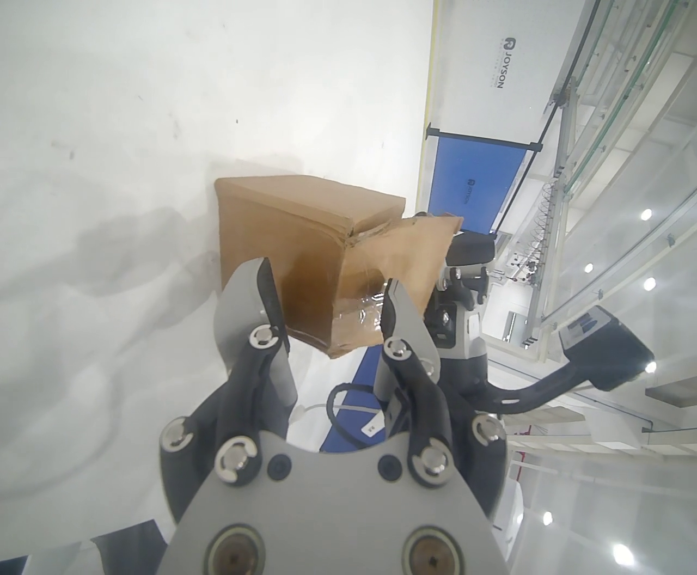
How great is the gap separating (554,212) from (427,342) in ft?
22.08

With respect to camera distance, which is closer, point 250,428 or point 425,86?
point 250,428

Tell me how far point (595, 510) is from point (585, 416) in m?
1.63

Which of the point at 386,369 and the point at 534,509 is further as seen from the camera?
the point at 534,509

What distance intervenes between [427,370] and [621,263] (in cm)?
657.1

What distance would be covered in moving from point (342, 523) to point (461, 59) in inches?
131.59

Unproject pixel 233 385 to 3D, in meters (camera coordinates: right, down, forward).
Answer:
(-0.031, 0.029, 0.076)

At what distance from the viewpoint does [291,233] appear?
11.9 centimetres

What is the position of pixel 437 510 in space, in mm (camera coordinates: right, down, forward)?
(21, 47, 52)

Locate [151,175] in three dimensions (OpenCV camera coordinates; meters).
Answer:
(-0.077, -0.047, 0.104)

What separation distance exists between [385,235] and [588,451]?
7.54 meters

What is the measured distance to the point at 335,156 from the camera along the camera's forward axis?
9.01 inches

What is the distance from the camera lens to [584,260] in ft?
16.84

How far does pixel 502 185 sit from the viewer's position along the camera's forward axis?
10.201 ft

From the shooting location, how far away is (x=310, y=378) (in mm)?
365

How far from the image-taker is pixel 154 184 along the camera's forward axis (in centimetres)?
10.7

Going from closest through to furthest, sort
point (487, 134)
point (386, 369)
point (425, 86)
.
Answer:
1. point (386, 369)
2. point (425, 86)
3. point (487, 134)

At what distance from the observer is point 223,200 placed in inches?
5.25

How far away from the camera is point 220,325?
97 millimetres

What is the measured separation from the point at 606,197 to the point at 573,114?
1.84 m

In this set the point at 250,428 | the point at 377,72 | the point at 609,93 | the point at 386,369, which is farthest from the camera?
the point at 609,93

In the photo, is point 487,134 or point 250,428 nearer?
point 250,428

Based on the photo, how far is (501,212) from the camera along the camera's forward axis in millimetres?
3501
